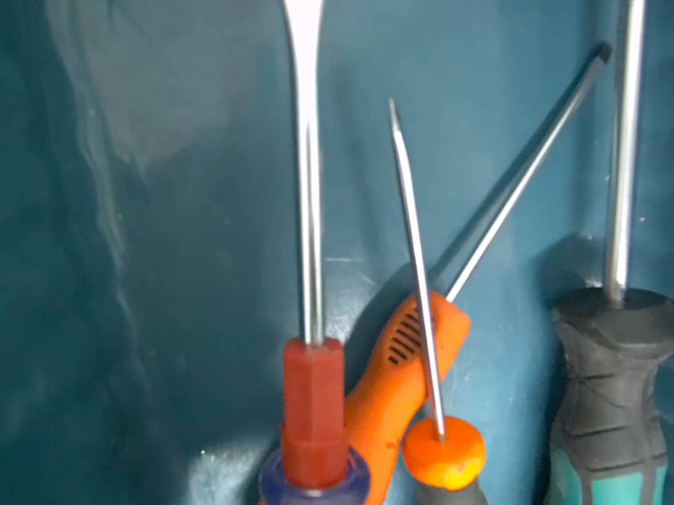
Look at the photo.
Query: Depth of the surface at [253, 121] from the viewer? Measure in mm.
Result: 102
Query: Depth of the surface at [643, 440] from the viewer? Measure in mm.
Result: 111
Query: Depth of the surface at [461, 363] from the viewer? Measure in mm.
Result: 124
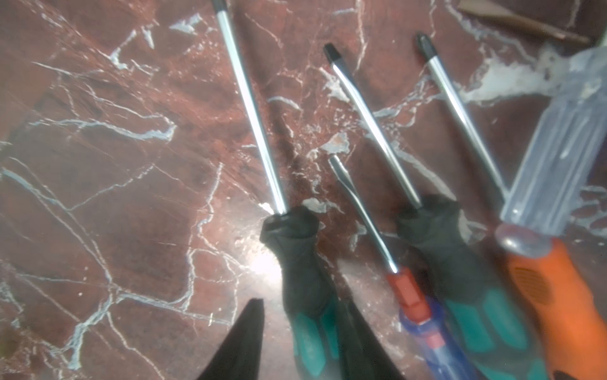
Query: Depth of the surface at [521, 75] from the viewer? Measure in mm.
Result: 93
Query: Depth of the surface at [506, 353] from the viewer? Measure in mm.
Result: 85
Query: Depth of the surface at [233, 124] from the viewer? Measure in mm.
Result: 111
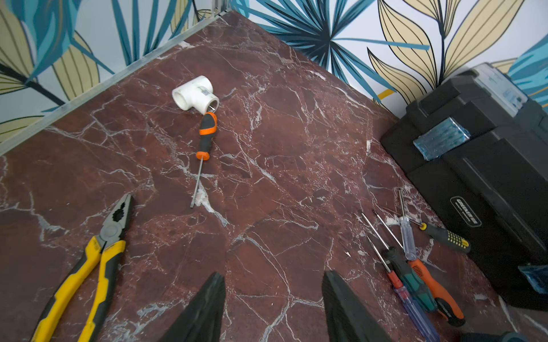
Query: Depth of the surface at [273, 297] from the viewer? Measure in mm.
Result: 257
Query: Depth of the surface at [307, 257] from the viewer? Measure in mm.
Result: 294
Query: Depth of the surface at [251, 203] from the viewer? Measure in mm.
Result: 304
